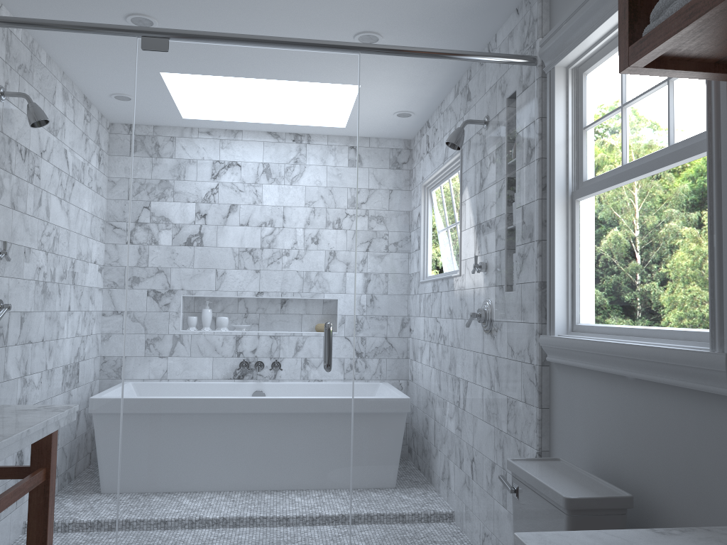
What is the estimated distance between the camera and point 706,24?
1.07 meters

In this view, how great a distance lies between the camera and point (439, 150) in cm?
705

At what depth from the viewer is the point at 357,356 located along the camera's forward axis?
6450mm

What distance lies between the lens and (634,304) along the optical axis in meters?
12.5

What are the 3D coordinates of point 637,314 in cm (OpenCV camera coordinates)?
(541, 84, 1245)

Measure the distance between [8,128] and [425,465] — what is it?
4.90 m

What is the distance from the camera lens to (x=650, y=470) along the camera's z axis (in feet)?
5.75

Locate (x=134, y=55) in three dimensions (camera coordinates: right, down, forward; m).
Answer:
(-2.35, -2.22, 6.45)

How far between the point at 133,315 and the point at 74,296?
24.6 inches

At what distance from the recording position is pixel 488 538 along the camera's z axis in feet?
15.8

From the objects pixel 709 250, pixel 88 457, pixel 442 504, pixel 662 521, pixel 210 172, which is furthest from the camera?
pixel 210 172

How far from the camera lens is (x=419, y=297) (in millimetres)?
6636

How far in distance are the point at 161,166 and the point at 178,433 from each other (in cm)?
321

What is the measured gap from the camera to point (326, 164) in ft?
24.2

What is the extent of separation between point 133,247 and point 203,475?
2.67 meters

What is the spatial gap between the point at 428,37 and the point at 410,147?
15.4ft

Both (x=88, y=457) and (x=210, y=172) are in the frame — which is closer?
(x=88, y=457)

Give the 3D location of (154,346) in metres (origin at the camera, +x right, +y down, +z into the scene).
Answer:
(-2.05, 0.73, 6.16)

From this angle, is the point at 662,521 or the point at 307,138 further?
the point at 307,138

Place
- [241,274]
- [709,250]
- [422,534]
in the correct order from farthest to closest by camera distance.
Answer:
[241,274] > [422,534] > [709,250]

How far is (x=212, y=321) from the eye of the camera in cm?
640

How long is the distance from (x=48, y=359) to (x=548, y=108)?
4.60 metres

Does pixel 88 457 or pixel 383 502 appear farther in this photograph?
pixel 88 457
